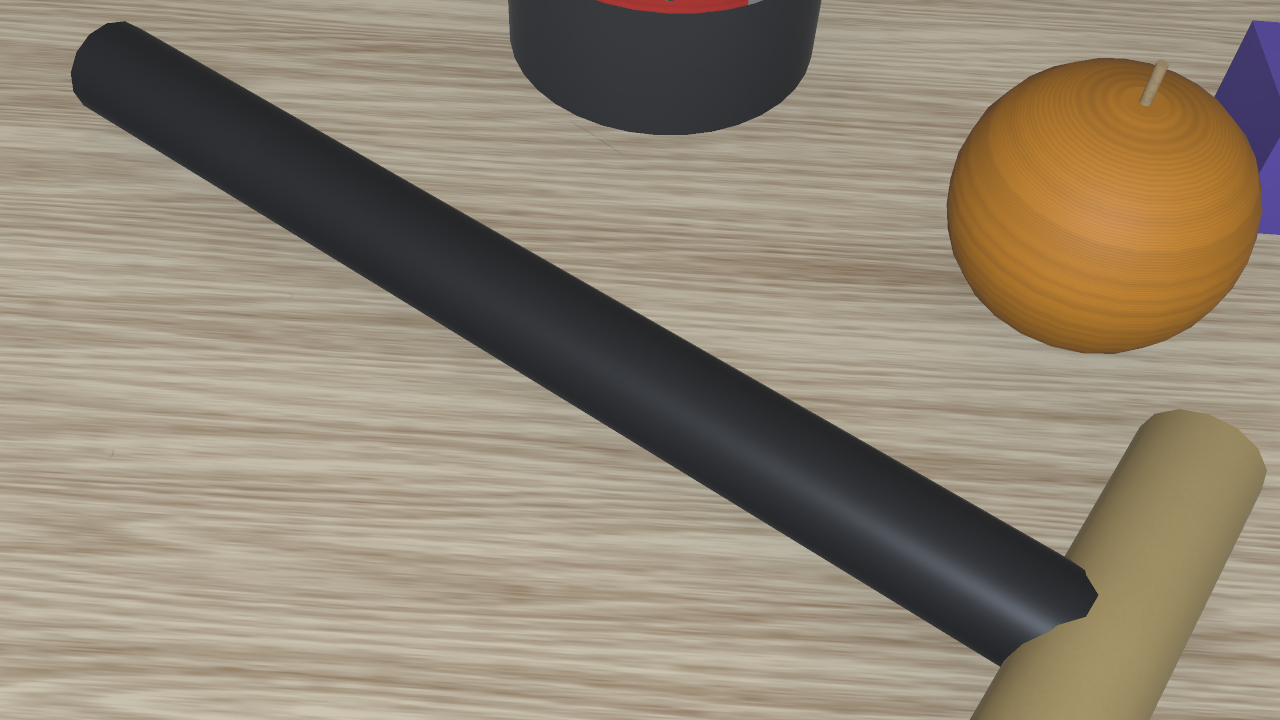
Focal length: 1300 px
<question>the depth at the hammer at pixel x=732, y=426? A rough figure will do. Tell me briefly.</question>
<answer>Around 0.26 m.</answer>
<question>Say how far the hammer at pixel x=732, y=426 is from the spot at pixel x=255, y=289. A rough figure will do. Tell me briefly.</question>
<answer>~0.13 m</answer>
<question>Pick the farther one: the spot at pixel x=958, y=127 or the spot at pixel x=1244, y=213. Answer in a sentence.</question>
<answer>The spot at pixel x=958, y=127 lies farther out.</answer>
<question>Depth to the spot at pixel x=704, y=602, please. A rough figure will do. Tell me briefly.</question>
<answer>Somewhere near 0.27 m.</answer>
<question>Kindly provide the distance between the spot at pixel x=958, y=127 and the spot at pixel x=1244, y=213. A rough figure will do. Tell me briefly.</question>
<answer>About 0.10 m, straight-line.</answer>
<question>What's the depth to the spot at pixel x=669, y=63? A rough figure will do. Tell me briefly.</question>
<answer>0.33 m or so.</answer>
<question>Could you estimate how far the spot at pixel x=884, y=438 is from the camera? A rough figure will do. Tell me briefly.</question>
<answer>0.29 m, roughly.</answer>
